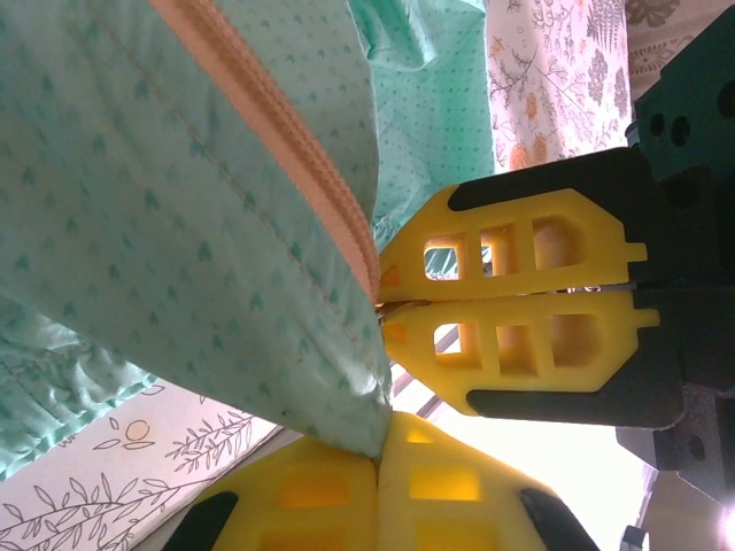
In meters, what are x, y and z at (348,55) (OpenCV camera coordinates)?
(-0.006, -0.054, 0.109)

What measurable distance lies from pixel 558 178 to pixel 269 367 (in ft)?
0.219

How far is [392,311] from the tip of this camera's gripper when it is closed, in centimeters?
2.8

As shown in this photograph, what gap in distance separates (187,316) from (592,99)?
524 mm

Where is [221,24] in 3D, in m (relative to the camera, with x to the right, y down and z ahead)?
(-0.021, -0.035, 0.061)

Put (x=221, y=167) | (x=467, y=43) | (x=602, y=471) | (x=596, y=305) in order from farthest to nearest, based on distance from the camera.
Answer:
(x=602, y=471) > (x=467, y=43) > (x=596, y=305) > (x=221, y=167)

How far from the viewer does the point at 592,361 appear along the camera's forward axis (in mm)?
87

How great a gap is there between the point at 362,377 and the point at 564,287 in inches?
1.77

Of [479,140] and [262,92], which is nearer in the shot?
[262,92]

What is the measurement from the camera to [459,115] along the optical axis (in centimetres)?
23.0

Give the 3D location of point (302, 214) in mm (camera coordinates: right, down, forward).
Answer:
(-10, -9, 64)

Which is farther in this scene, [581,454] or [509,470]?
[581,454]

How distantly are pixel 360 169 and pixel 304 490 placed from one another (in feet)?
0.230

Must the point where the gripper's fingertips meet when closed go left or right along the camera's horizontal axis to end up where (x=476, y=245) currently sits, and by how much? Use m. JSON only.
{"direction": "right", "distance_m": 0.021}

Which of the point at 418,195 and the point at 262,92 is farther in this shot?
the point at 418,195

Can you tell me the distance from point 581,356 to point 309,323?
57mm

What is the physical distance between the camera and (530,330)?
91 millimetres

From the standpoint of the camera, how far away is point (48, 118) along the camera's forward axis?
0.061m

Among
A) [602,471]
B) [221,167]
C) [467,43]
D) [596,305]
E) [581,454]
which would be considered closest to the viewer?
[221,167]

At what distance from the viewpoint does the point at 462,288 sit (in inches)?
3.78

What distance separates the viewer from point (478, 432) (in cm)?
32.9

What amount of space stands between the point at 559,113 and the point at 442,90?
0.230 metres

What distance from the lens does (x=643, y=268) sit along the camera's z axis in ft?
0.276

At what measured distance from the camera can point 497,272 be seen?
0.103 meters

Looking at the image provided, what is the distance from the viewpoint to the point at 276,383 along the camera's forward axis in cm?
6.7

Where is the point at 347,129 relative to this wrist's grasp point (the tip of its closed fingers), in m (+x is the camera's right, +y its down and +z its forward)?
(-0.007, -0.069, 0.011)

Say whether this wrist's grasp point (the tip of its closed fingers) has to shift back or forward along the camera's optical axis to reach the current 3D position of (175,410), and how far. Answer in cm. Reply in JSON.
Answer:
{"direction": "forward", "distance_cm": 6.9}
